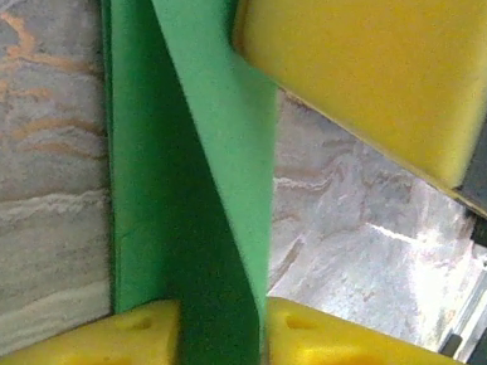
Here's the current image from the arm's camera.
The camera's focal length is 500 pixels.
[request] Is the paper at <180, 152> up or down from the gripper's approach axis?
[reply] up
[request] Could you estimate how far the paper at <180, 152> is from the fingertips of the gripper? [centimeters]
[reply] 3.5 cm
